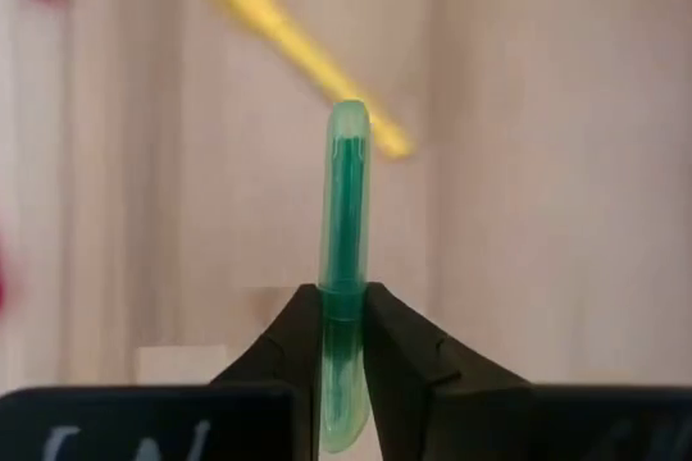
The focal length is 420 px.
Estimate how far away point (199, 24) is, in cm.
18.3
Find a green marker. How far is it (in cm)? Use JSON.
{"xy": [344, 219], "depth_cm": 9.6}
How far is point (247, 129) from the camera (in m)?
0.185
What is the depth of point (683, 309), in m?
0.198
